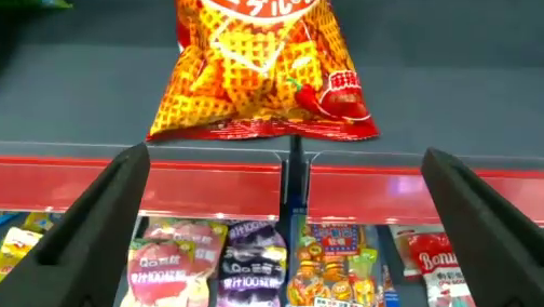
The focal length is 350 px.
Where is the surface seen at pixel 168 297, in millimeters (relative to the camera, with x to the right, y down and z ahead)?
(-154, 215, 518)

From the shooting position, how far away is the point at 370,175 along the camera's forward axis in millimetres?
225

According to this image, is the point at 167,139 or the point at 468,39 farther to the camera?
the point at 468,39

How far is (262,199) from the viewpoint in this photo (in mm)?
230

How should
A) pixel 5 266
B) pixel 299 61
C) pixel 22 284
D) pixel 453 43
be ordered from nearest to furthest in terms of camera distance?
pixel 22 284, pixel 299 61, pixel 453 43, pixel 5 266

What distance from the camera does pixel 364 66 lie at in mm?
308

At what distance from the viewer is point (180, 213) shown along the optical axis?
0.770 ft

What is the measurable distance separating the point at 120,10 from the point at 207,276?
38.3cm

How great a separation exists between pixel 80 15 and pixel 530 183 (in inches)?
16.18

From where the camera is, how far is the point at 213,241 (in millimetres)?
581

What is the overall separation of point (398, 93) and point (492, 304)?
216 mm

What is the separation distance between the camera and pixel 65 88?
0.918 feet

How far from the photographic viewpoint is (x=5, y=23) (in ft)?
1.148

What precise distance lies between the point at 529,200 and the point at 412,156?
0.079 metres

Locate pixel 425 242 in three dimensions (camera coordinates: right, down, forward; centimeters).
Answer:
(25.4, 14.8, 59.2)

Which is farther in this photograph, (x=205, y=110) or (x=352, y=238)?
(x=352, y=238)

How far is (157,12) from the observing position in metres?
0.371

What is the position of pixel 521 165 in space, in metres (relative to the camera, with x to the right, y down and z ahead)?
(0.160, 0.008, 0.233)

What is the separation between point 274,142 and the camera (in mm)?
235

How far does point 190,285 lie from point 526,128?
0.462m

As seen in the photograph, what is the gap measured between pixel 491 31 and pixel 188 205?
33.5cm

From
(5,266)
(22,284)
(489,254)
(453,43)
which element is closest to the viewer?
(22,284)

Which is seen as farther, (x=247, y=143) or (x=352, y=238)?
(x=352, y=238)
